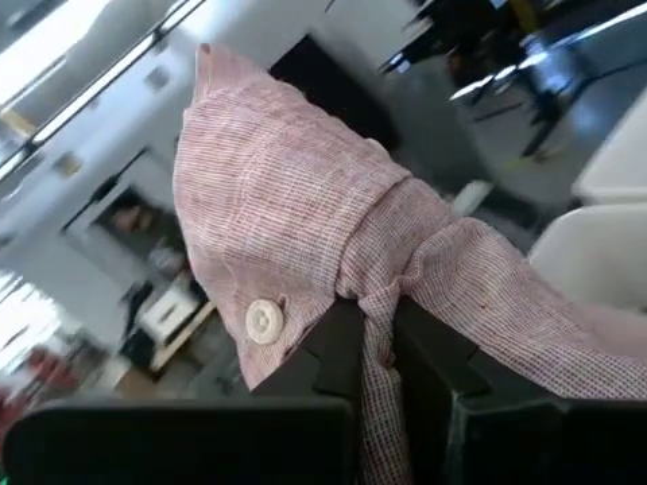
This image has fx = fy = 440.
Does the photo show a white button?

Yep

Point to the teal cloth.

Not in view

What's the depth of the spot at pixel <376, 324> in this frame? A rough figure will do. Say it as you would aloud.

Nine centimetres

